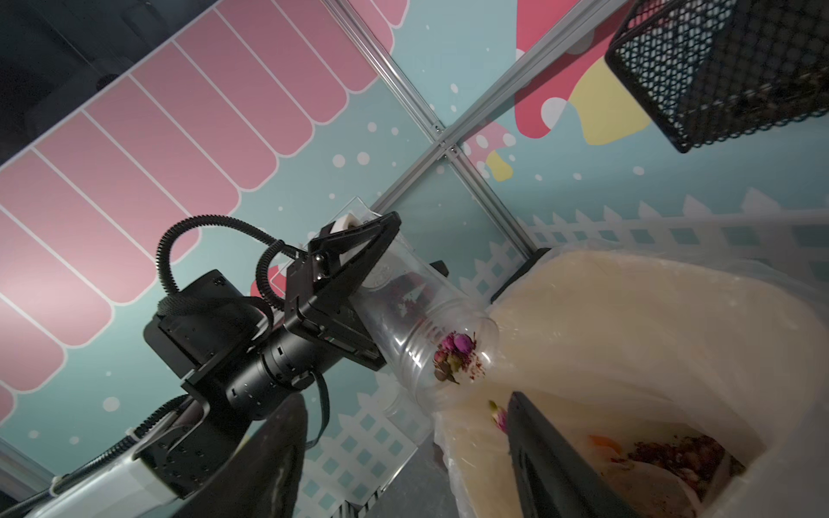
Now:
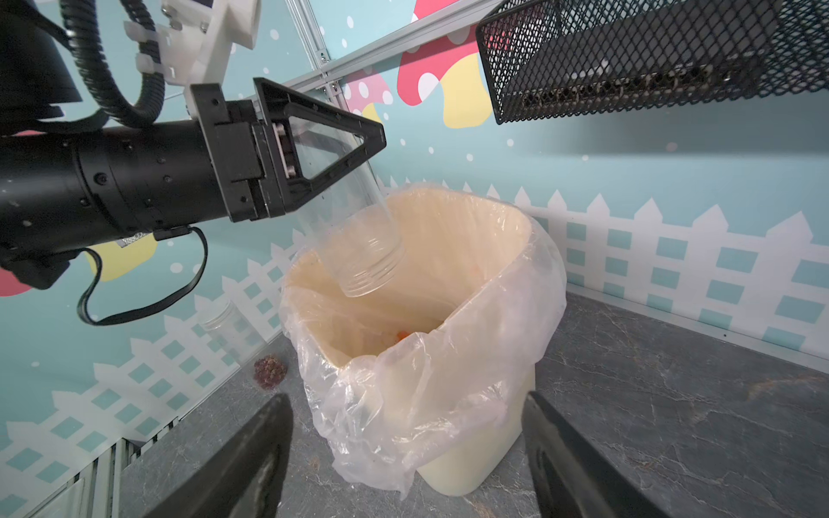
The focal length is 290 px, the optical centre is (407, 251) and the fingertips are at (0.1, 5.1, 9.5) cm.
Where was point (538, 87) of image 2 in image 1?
[757, 85]
